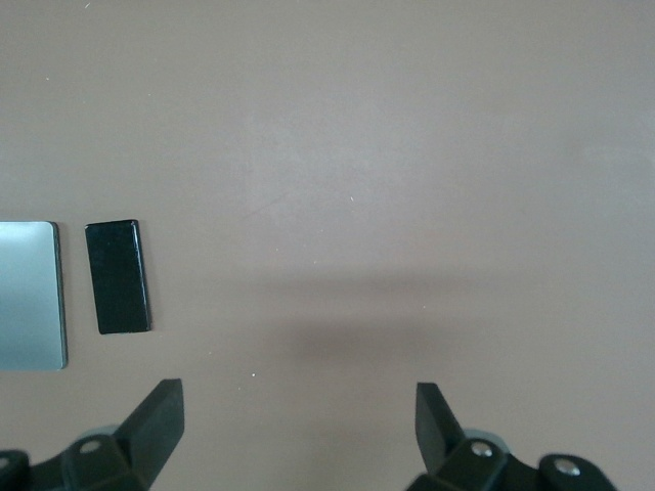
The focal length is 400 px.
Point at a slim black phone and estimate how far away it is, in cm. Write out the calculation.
Location: (113, 240)
Endpoints: (111, 222), (125, 331)
Apparent size = √((125 − 111)² + (331 − 222)²) = 110 px
Actual size ≈ 15.3 cm
Depth = focal length × actual size / apparent size = 400 × 15.3 / 110 = 55.6 cm
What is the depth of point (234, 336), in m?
0.557
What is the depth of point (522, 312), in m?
0.547
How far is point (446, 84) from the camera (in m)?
0.522
